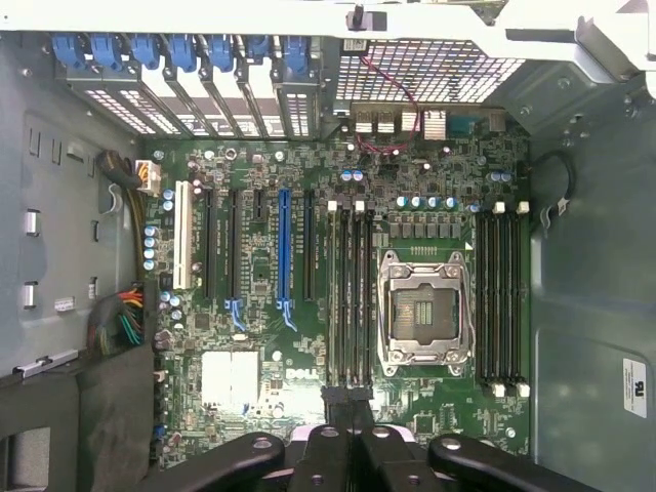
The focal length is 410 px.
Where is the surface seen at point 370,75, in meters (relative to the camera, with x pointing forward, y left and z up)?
(0.261, -0.028, 0.114)

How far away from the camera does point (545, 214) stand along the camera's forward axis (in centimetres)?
32.0

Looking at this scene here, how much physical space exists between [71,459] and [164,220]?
7.14 inches

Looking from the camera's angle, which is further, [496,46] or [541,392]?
[541,392]

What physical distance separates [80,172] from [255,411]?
0.722 feet

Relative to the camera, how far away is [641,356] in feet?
0.74

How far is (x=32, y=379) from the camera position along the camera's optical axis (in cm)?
20.1

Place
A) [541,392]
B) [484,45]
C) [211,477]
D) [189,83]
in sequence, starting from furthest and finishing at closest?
[541,392]
[189,83]
[484,45]
[211,477]

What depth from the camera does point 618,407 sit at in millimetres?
241

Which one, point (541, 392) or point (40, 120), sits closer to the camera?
point (40, 120)

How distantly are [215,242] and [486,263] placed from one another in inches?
8.91

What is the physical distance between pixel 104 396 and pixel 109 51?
0.20 meters

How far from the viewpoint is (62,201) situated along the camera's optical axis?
0.778ft

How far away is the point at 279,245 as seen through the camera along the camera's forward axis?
1.076ft

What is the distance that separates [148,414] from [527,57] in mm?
335

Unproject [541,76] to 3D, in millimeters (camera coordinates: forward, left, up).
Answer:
(238, -128, 104)

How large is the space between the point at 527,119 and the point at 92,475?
357 mm

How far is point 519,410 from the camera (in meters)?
0.34

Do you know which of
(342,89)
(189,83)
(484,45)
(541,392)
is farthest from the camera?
(541,392)

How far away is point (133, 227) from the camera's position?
328mm

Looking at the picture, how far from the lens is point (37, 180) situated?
216 millimetres

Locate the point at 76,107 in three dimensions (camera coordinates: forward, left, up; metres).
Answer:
(0.248, 0.156, 0.089)
